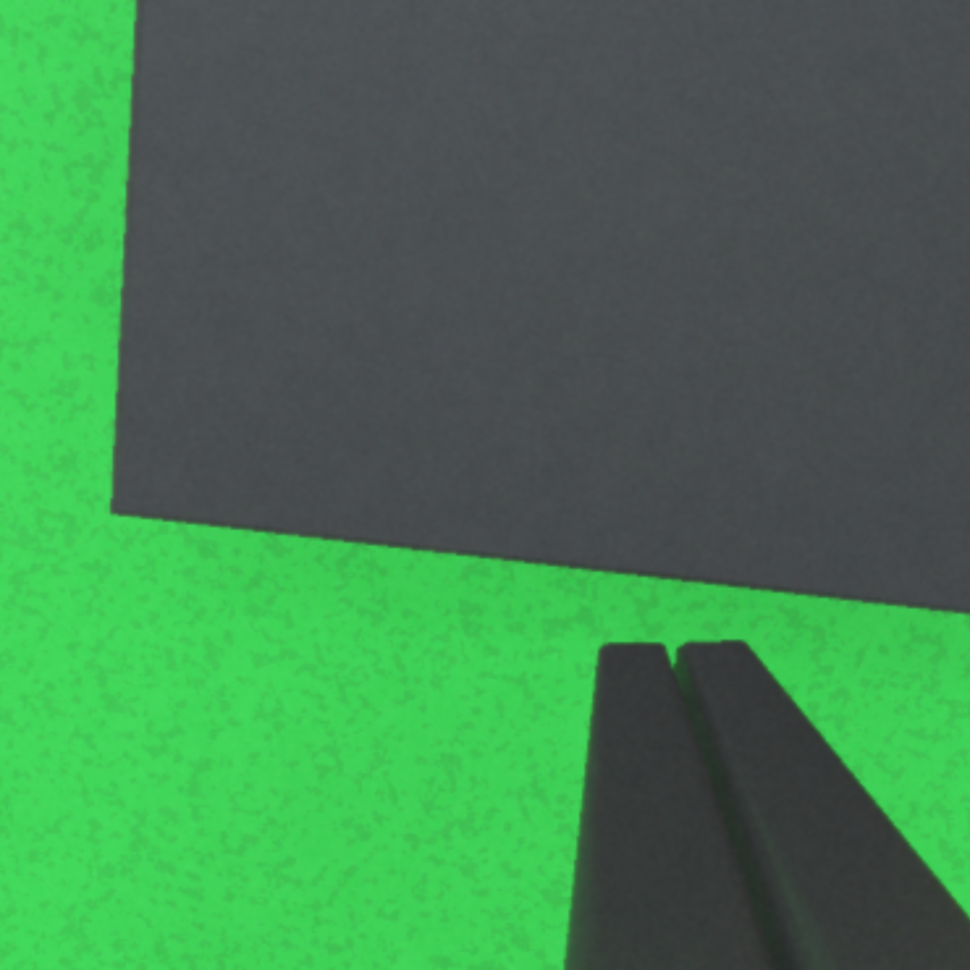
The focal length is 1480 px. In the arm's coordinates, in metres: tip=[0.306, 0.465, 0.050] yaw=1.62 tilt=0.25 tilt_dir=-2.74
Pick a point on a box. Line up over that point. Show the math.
Box: pixel (717, 77)
Going straight down, the gripper lands at: (630, 515)
Gap right in the image ≈ 0.002 m
Gap up in the image ≈ 0.040 m
Image right, in the arm's axes = (cos(yaw), sin(yaw)) = (cos(1.62), sin(1.62)) = (-0.049, 0.999)
Image up, in the arm's axes = (-sin(yaw), cos(yaw)) = (-0.999, -0.049)
Move = gap right * image right + gap up * image up = 0.002 * (-0.049, 0.999) + 0.040 * (-0.999, -0.049) = (-0.040, 0.000) m
Target = tip + move = (0.306, 0.465) + (-0.040, 0.000) = (0.266, 0.465) m
Distance to move = sqrt((-0.040)^2 + 0.000^2) = 0.040 m
Lined up to begin with (within 0.02 m)? 0.040 >= 0.02, so no
